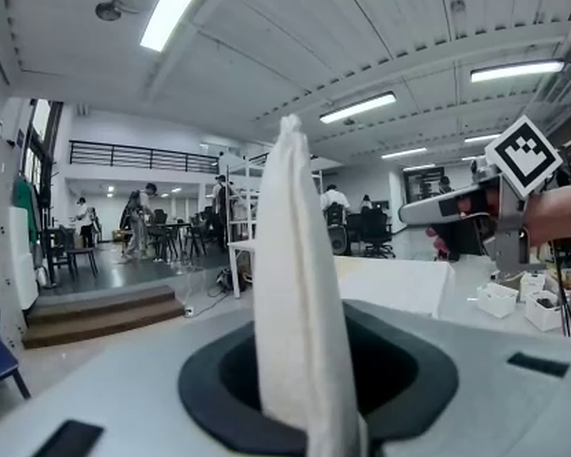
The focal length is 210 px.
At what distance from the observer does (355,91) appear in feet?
8.057

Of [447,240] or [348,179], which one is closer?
[447,240]

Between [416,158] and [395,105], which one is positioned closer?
[395,105]

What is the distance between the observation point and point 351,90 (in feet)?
7.504

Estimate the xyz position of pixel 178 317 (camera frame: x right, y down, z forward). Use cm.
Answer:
(-123.5, 103.1, 224.8)

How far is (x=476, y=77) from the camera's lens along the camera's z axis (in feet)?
4.595

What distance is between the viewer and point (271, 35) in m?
1.537

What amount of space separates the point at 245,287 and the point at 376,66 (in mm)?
3554

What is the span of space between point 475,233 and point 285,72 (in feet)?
9.143

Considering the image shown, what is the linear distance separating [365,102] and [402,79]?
0.683 meters

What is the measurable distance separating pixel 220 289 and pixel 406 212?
3217 millimetres

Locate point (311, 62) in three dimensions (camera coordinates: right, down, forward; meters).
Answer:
(0.263, -1.951, 1.983)

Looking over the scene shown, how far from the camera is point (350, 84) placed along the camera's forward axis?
2.268 meters

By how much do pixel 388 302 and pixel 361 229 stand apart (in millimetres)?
3963

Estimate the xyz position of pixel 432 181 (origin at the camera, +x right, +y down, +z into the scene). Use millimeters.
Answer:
(3973, -1215, 4690)

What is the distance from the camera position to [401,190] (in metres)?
5.015

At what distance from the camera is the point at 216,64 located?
6.321ft

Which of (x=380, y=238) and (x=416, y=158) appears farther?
(x=416, y=158)

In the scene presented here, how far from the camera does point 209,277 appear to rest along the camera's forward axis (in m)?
3.197

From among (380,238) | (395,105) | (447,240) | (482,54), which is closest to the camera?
(447,240)

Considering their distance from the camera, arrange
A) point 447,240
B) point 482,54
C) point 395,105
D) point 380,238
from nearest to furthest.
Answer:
point 447,240 < point 482,54 < point 395,105 < point 380,238

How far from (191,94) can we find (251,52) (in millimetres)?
1188

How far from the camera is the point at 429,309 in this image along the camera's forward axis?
0.540 metres
